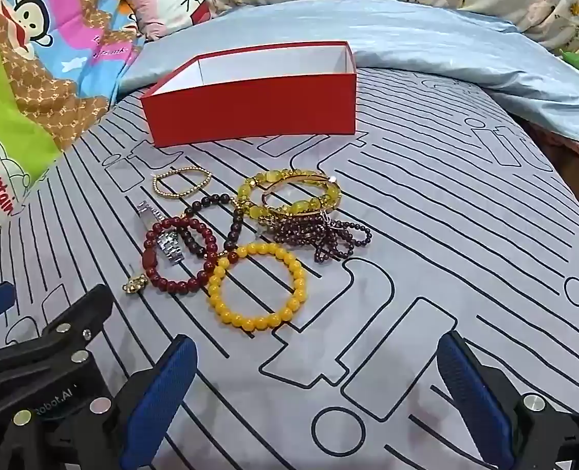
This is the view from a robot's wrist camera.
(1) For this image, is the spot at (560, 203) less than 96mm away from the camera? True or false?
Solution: false
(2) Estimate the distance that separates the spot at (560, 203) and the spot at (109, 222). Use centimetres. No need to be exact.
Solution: Straight line: 41cm.
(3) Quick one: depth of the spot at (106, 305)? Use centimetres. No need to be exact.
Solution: That's 15cm.
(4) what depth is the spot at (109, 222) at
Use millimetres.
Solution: Looks like 259mm.
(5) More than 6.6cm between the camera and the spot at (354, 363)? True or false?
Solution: true
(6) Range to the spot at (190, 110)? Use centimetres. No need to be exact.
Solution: I'd say 30cm.
